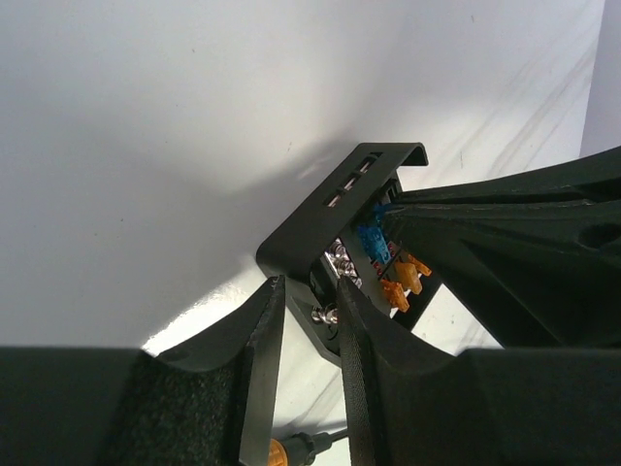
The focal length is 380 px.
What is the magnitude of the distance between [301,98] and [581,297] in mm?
123

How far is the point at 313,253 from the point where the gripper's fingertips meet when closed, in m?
0.017

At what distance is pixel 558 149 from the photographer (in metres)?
0.431

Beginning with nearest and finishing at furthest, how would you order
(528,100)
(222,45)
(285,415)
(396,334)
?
(396,334)
(222,45)
(285,415)
(528,100)

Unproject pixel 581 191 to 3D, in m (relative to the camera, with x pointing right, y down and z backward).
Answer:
(0.084, -0.013, -0.116)

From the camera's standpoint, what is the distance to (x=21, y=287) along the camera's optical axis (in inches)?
4.07

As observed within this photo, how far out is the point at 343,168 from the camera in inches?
6.89

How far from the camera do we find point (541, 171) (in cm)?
12.8

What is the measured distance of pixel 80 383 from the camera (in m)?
0.033

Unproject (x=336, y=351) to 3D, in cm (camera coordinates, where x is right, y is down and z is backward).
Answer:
(1.2, 5.4, -17.6)

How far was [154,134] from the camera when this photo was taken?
12.0 cm

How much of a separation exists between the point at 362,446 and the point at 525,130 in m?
0.356

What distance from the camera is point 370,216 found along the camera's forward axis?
0.528ft

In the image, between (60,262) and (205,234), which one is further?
(205,234)

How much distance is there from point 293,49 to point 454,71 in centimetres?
13.5

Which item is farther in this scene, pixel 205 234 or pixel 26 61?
pixel 205 234

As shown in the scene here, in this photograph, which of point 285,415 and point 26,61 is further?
point 285,415

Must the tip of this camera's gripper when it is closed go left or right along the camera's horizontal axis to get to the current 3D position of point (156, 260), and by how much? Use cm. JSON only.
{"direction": "left", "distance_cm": 4.6}

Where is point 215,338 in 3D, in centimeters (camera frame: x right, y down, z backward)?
(-2.1, 2.3, -8.5)

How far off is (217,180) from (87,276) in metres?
0.053

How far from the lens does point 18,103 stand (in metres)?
0.096

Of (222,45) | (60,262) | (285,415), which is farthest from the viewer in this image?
(285,415)

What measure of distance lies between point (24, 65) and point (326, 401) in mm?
195

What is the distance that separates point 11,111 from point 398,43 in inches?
6.70

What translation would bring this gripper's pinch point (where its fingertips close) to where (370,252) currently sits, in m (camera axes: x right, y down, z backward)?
(0.032, -0.010, -0.016)

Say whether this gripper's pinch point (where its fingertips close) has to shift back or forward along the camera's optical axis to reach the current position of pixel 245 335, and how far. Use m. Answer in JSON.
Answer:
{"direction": "back", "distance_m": 0.062}

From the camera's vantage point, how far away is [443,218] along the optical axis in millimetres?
133
